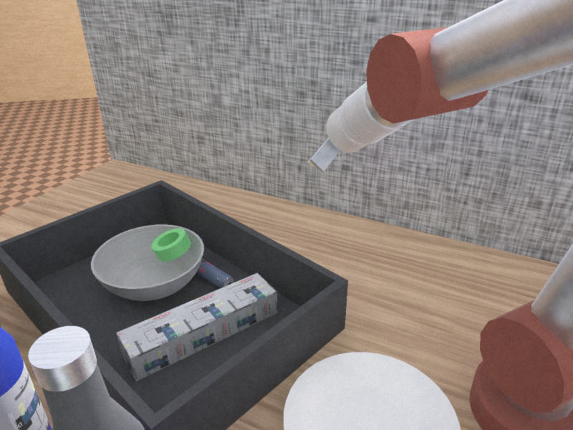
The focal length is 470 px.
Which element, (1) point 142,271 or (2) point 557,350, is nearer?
(2) point 557,350

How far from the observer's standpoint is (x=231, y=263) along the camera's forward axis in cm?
69.0

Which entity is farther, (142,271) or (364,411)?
(142,271)

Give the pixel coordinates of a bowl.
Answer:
(142,265)

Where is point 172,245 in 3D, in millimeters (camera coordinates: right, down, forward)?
(-153, 41, 633)

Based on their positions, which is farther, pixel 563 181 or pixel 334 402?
pixel 563 181

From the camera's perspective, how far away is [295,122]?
78.3cm

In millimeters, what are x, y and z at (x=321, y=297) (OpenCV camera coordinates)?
(38, 90, 515)

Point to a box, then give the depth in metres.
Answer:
[196, 325], 0.529 metres

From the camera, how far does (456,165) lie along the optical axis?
69.2 centimetres

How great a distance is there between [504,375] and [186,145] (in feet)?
2.259

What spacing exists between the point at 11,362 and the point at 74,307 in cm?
25.4

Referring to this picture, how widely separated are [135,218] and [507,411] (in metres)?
0.568

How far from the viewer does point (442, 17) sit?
610mm

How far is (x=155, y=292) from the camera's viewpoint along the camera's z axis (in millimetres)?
576

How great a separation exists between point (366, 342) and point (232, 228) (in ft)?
0.771

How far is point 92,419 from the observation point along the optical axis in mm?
262

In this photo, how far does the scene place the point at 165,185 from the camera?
0.751 meters

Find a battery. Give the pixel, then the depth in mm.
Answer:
[214,274], 637 mm

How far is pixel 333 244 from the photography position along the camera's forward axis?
73.5cm
